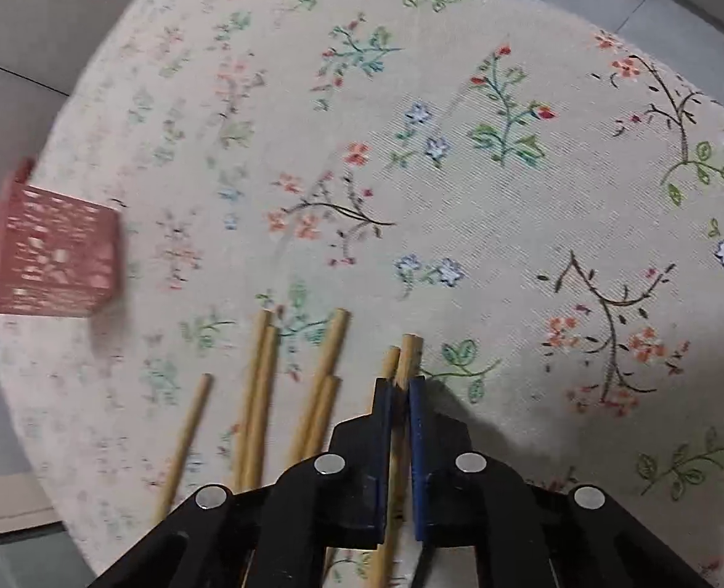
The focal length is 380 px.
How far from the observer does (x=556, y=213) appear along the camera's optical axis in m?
0.10

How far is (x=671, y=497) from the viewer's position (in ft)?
0.25

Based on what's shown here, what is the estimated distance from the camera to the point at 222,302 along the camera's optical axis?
0.17m

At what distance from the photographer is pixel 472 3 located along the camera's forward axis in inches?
4.70

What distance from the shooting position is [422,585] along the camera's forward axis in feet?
0.36

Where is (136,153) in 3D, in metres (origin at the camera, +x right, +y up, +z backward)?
(-0.167, 0.101, -0.228)

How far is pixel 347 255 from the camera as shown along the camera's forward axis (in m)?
0.14

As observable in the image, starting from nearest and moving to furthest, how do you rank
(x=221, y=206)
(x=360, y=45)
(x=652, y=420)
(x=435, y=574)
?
(x=652, y=420) < (x=435, y=574) < (x=360, y=45) < (x=221, y=206)

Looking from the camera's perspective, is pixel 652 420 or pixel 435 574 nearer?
pixel 652 420

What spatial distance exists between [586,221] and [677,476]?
8.7 cm

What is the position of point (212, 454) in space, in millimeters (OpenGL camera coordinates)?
(-74, -76, -162)

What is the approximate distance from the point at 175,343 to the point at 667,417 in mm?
212

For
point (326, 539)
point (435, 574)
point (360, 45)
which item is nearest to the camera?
point (326, 539)

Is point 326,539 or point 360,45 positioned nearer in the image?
point 326,539

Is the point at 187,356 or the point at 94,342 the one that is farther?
the point at 94,342

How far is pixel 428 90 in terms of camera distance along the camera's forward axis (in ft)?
0.41

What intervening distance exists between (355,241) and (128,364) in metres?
0.17

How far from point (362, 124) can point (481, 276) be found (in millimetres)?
75

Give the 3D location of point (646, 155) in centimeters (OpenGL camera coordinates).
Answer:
(8.8, 4.4, -8.8)

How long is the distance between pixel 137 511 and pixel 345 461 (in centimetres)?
23.2

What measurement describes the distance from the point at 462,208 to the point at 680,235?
0.07 meters

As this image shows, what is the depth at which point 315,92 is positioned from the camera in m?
0.15

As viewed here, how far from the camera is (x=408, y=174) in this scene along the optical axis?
12.7cm
